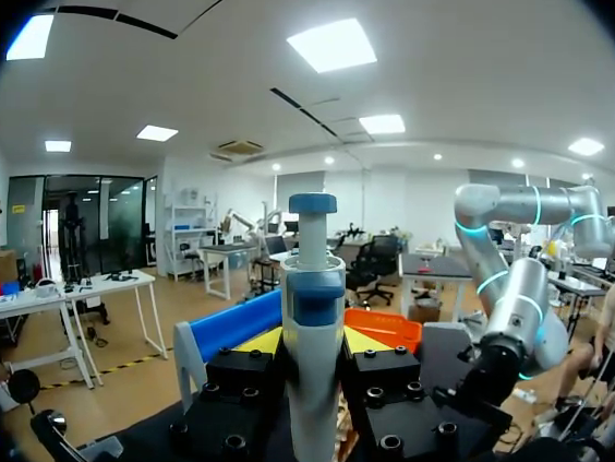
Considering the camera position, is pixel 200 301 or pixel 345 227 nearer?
pixel 200 301

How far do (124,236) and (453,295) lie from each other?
710.0 centimetres

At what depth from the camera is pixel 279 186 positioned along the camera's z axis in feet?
21.87

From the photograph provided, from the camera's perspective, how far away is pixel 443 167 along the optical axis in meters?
4.69

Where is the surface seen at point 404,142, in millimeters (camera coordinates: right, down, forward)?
(1674, -1562, 3596)

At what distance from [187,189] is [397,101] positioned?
4269 millimetres

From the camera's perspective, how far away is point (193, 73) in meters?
1.72

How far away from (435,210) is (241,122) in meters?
4.46

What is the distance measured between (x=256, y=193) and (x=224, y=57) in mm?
4916

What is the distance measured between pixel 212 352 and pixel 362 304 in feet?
9.52

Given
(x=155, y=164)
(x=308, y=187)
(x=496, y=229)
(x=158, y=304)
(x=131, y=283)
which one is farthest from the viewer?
(x=308, y=187)

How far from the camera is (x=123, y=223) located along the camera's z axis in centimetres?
434.9

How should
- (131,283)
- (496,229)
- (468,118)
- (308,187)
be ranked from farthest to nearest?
(308,187)
(496,229)
(468,118)
(131,283)

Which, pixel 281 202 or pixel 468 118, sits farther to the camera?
pixel 281 202

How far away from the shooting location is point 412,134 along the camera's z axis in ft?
10.96

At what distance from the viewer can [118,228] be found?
422.3 cm

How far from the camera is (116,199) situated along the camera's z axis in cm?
414.7

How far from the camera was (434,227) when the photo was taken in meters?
4.83

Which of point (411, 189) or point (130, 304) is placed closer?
point (130, 304)

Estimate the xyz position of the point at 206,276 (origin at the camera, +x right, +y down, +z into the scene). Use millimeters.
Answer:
(-1627, 724, 3433)

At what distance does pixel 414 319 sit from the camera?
87.72 inches

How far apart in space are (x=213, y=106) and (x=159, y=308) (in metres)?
2.77

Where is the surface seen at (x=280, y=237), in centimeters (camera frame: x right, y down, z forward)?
(-32.1, 7.9, 277.7)
